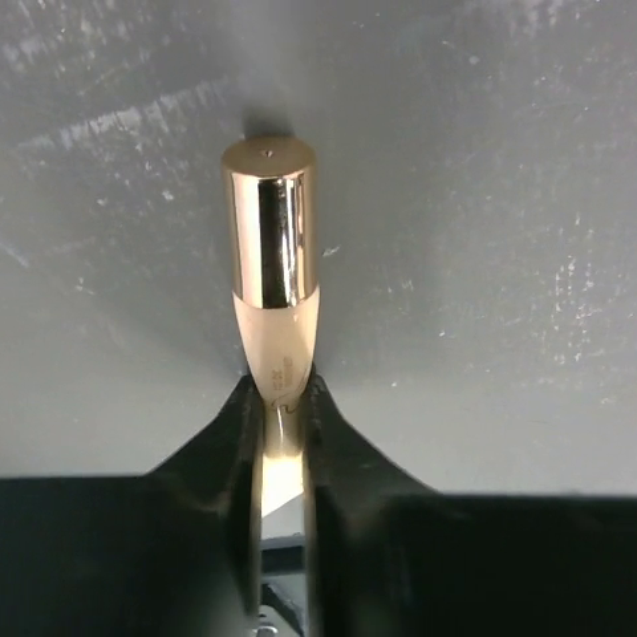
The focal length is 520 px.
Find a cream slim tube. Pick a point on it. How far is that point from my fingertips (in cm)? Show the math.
Where the fingertips would meet: at (283, 386), depth: about 14.9 cm
Cream slim tube: at (268, 171), depth: about 9.1 cm
Ahead = object depth - fingertip depth = 9.1 - 14.9 = -5.8 cm
Right of the fingertips: about -0.3 cm
Down from the fingertips: about -4.5 cm
Straight-line distance = sqrt(ahead^2 + right^2 + down^2) = sqrt((-5.8)^2 + (-0.3)^2 + (-4.5)^2) = 7.3 cm
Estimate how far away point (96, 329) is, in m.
0.138
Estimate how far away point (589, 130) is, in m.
0.096
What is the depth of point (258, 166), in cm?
9.3
